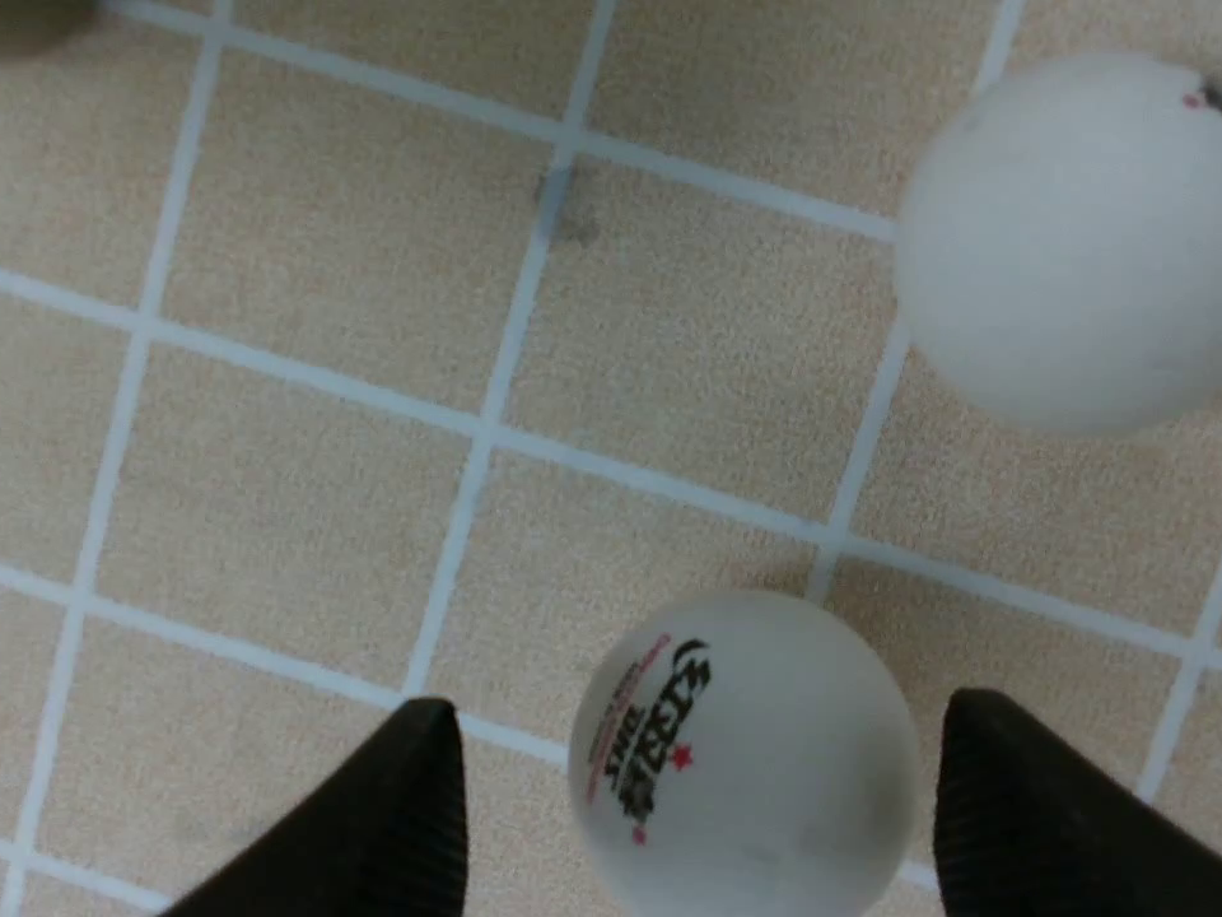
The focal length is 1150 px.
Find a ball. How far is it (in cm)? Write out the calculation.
Position in the image: (1099, 252)
Edges: (1097, 52), (1097, 433)
Span in the image = 433 - 52 = 381 px
True span: about 3.8 cm
Depth = focal length * true span / span in the image = 1150 * 3.8 / 381 = 11.5 cm
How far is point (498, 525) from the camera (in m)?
0.15
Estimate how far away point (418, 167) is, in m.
0.15
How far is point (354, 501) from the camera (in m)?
0.16
